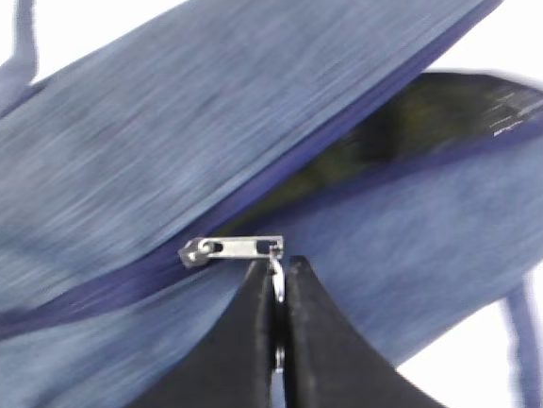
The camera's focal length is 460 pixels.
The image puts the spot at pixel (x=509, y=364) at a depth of 10.8 inches.
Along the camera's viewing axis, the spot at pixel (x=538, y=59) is 11.1 inches out.
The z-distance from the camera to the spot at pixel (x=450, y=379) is 11.0 inches.
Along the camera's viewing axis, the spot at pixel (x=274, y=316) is 4.0 inches out.
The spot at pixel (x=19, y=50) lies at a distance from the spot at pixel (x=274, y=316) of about 11.9 inches.
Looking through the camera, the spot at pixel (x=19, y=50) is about 12.5 inches away.
